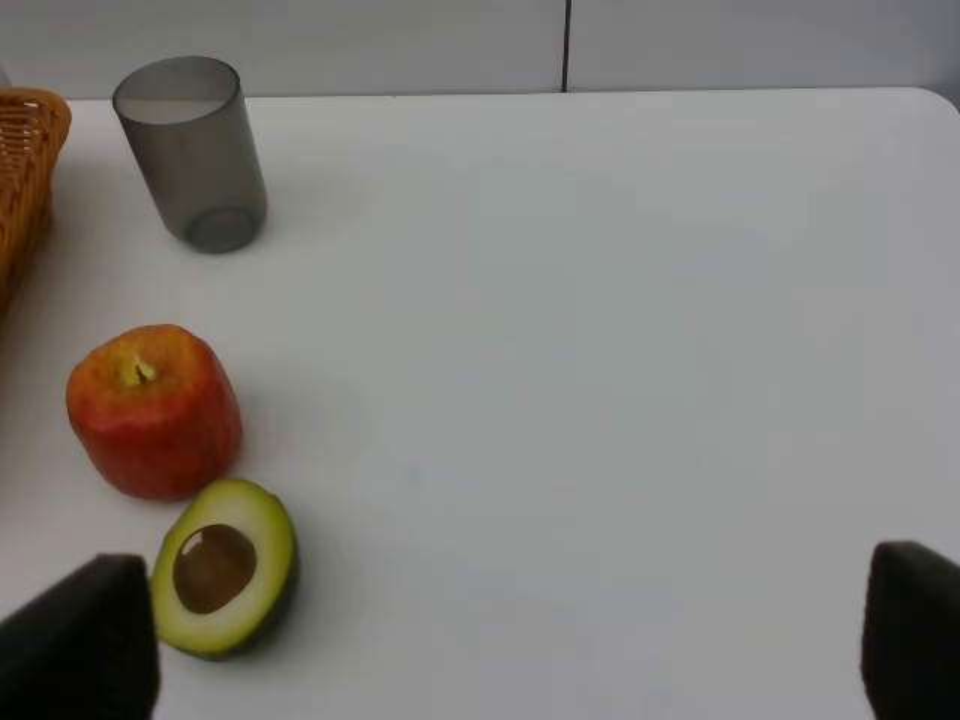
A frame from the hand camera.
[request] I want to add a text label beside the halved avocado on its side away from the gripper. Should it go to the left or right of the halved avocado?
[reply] left
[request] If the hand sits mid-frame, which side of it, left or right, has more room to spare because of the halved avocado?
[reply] right
